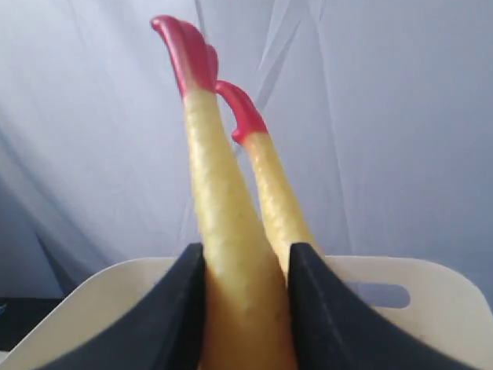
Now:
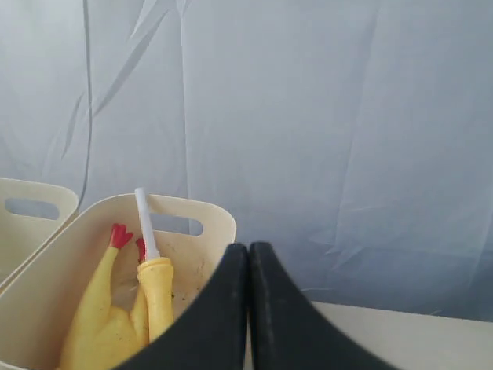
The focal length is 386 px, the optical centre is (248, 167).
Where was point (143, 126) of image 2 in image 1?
[286, 169]
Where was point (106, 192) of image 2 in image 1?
hidden
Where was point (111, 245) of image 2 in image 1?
hidden
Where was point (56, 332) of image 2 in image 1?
out of view
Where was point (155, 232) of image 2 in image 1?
hidden
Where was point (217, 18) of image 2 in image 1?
[367, 10]
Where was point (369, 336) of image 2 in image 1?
out of view
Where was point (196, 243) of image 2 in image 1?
[403, 318]
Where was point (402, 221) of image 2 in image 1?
out of view
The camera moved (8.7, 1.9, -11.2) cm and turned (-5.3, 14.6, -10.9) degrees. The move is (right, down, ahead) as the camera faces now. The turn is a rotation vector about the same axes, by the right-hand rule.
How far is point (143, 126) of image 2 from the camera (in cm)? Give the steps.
In image 1: (286, 169)
Lens distortion: small
With the camera's turn undone = (286, 169) rotated by (5.3, -14.6, 10.9) degrees = (190, 131)
Parallax in x = 190 - 143 = 47 px
Pixels from centre = 190 - 248 = -58 px
Depth = (focal length × move right - pixels from centre × move ahead) / parallax = (386 × 8.7 - (-58) × (-11.2)) / 47 = (3358.2 - 649.6) / 47 = 2708.6 / 47 = 57.6 cm
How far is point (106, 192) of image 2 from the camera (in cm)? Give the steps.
In image 1: hidden, so can't triangulate
Depth ≈ 65.6 cm
